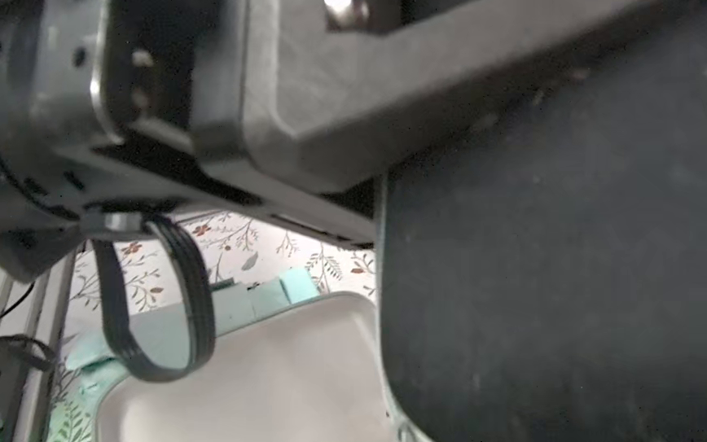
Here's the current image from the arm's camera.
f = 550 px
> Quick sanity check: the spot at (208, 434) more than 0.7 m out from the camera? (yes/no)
No
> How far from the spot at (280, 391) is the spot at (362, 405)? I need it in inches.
2.1
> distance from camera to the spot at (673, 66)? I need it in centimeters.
6.6
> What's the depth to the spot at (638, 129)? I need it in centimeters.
6.5
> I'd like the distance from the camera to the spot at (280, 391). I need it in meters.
0.346
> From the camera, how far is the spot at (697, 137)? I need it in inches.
2.4
